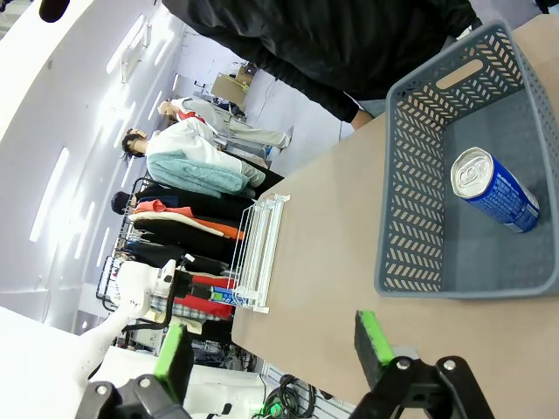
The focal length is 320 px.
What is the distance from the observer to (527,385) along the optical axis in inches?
9.49

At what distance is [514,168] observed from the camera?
1.091 feet
